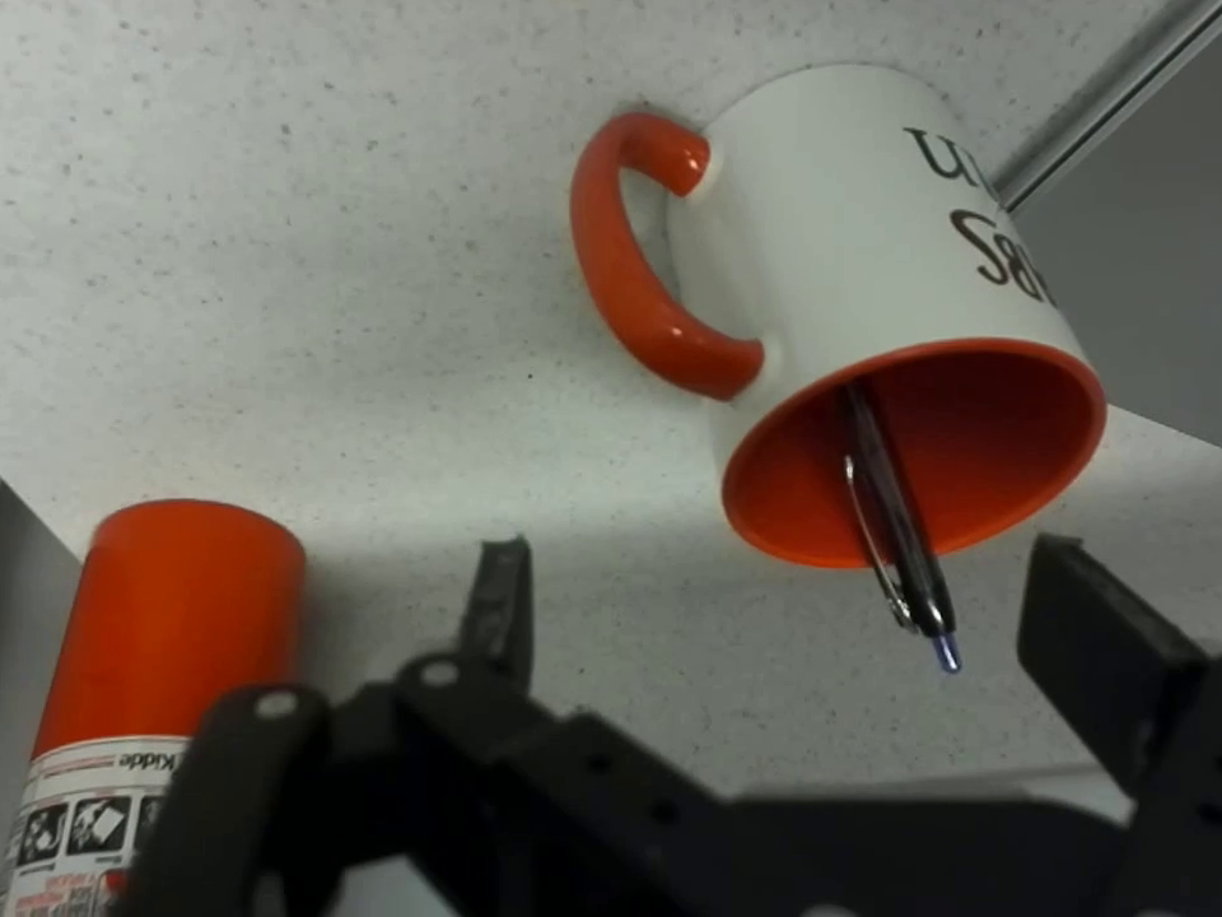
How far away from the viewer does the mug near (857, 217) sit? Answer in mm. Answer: That's 196 mm.
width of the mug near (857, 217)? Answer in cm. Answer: It measures about 8.1 cm.
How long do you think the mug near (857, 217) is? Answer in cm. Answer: Best guess, 12.3 cm.
